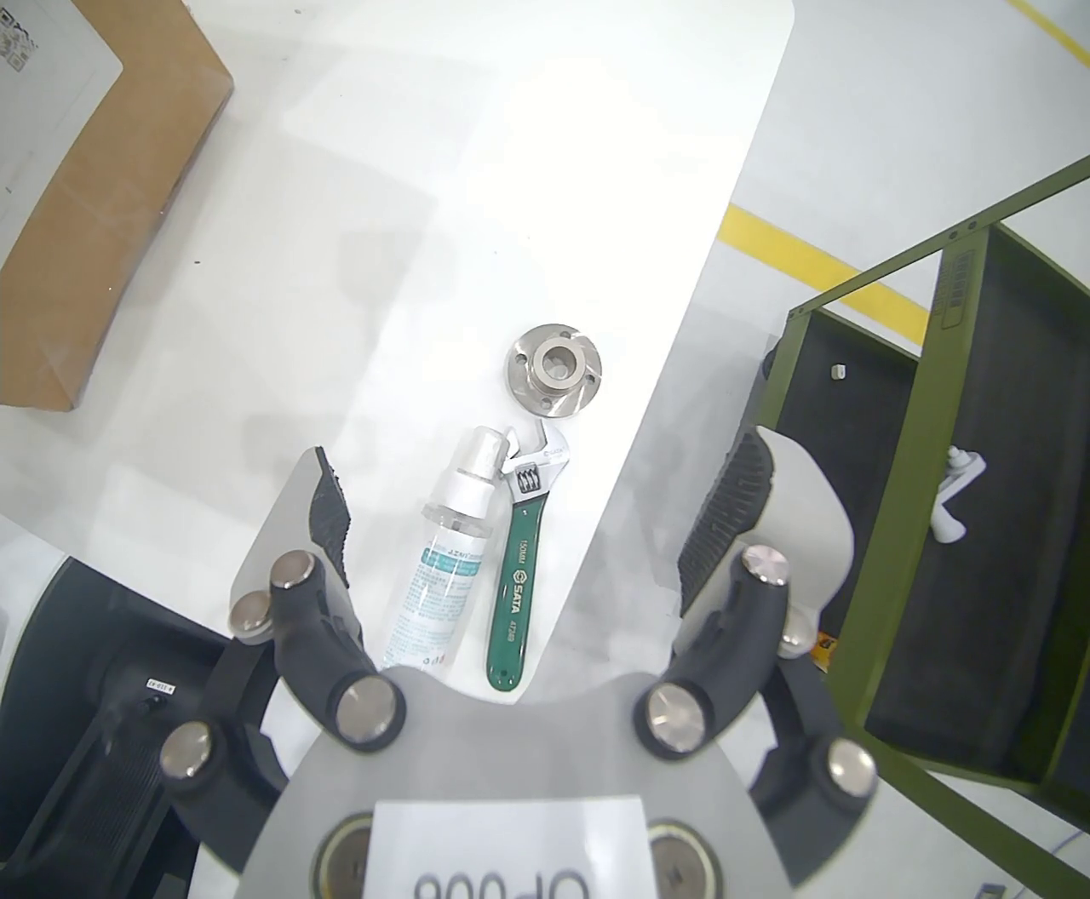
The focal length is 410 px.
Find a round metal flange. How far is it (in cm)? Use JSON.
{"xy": [556, 366], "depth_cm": 24.6}
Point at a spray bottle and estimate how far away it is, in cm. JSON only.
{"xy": [452, 555], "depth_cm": 20.5}
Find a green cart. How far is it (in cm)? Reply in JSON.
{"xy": [912, 506], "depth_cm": 43.2}
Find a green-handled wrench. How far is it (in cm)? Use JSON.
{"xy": [519, 564], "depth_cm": 23.4}
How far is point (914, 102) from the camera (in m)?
1.034
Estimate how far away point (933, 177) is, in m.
1.019
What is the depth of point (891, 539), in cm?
44.2
